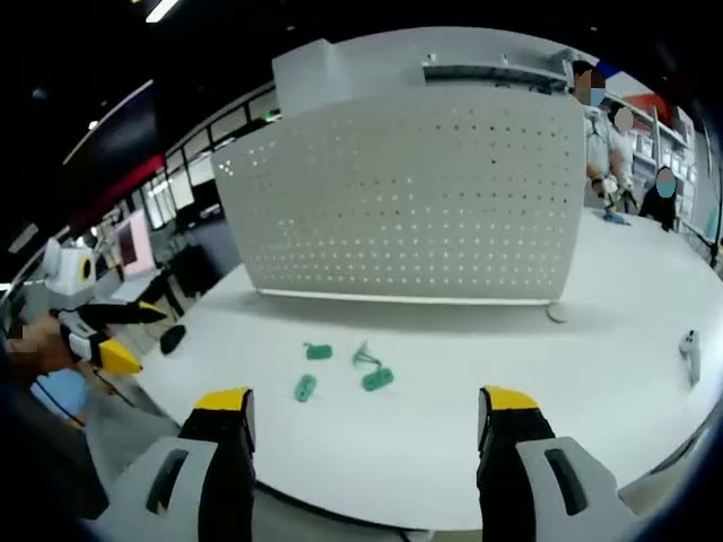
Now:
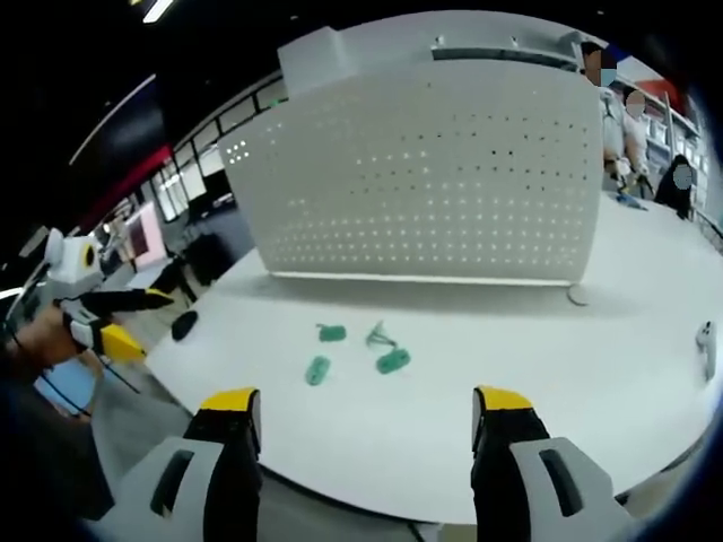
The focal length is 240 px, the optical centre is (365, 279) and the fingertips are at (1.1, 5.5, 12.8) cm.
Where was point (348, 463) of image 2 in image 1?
[338, 477]
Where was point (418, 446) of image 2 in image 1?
[406, 460]
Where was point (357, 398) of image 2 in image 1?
[344, 414]
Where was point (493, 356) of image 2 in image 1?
[474, 373]
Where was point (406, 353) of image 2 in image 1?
[390, 372]
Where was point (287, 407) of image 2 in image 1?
[277, 422]
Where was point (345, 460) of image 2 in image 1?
[335, 473]
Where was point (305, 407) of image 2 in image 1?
[294, 423]
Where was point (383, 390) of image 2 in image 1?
[369, 407]
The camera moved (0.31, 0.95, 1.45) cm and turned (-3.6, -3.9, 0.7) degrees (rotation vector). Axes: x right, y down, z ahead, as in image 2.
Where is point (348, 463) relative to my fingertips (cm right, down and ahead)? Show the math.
In image 1: (338, 477)
Lens distortion: too large to triangulate
Estimated depth ≈ 20.3 cm
Right of the camera ≈ -1.9 cm
Down from the camera ≈ 20.0 cm
Offset = (right, down, depth) - fingertips = (-1.9, 20.0, 20.3) - (1.1, 5.5, 12.8) = (-3.0, 14.5, 7.5) cm
Between the fingers? no
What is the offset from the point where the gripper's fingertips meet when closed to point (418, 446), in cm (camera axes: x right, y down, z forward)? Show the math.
In image 1: (406, 460)
Lens distortion: too large to triangulate
Estimated depth ≈ 20.6 cm
Right of the camera ≈ 5.6 cm
Down from the camera ≈ 17.9 cm
Offset = (right, down, depth) - fingertips = (5.6, 17.9, 20.6) - (1.1, 5.5, 12.8) = (4.5, 12.4, 7.8) cm
Between the fingers? no
